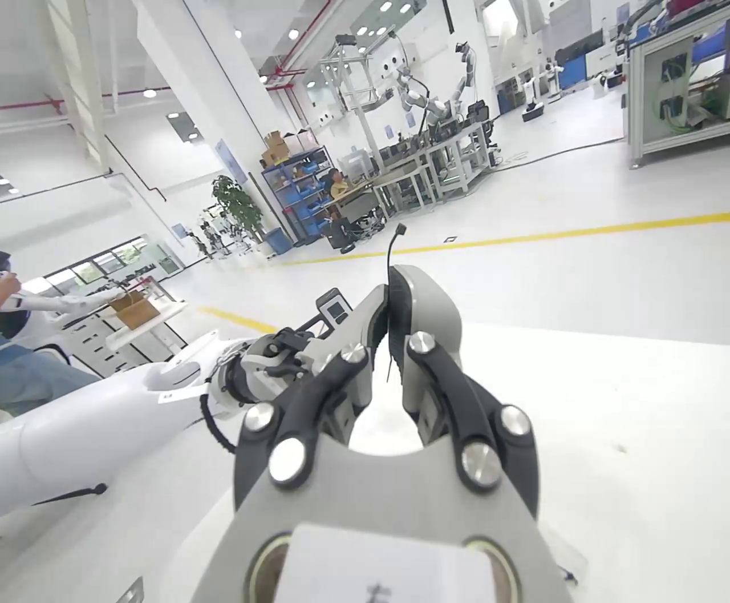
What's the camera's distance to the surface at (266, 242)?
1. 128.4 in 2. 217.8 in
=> 2.
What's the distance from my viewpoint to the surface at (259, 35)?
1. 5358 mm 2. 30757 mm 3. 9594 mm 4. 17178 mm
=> 1.
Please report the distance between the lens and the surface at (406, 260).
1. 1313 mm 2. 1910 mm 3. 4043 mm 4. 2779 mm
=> 4.
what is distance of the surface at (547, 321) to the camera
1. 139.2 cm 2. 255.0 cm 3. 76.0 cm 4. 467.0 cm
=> 1.
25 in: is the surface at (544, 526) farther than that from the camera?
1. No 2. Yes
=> 1.
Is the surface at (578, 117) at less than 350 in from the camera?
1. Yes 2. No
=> 1.
